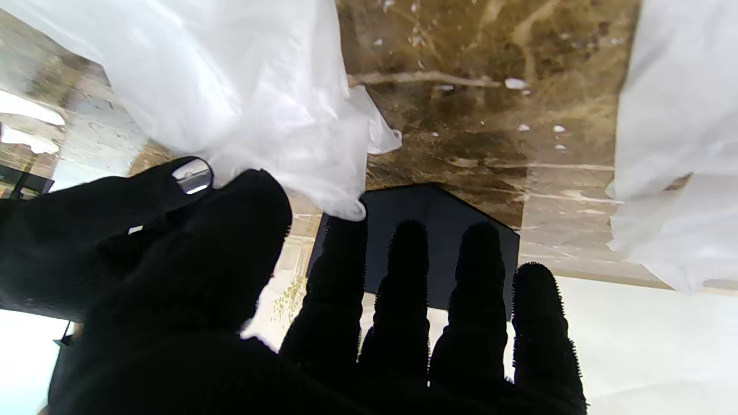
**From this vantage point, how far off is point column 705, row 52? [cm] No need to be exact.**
8 cm.

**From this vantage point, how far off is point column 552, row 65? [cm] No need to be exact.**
9 cm.

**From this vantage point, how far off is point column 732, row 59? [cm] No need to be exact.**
8 cm.

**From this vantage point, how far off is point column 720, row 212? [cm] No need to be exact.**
13 cm.

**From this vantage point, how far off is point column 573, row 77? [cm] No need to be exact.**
9 cm.

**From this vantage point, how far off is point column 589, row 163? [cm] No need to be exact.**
14 cm.

